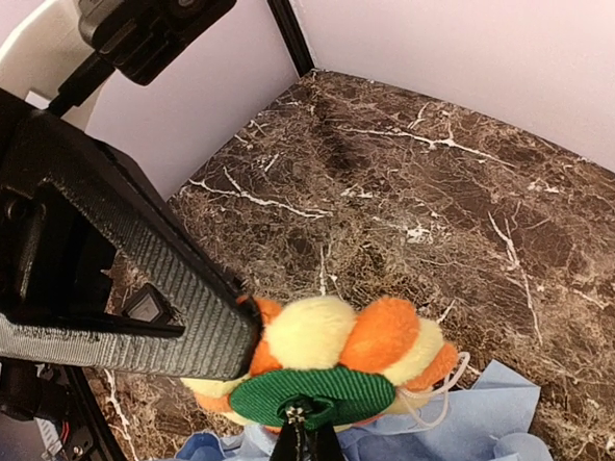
Q: gripper to the light blue garment near (481, 455): go left or go right? Return JSON.
A: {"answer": "right"}
Q: Figure out if the end effector must move up or down in its own image frame to point at the light blue garment near (481, 455). Return JSON.
A: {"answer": "down"}
Q: What's the approach distance from the fingertips to the light blue garment near (481, 455), in inches? Return JSON.
A: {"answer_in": 3.5}
